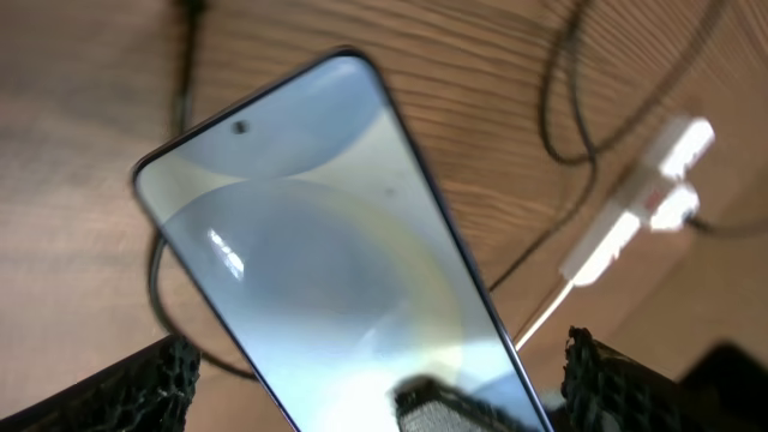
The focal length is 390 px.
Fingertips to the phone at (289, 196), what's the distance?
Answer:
Approximately 4.6 cm.
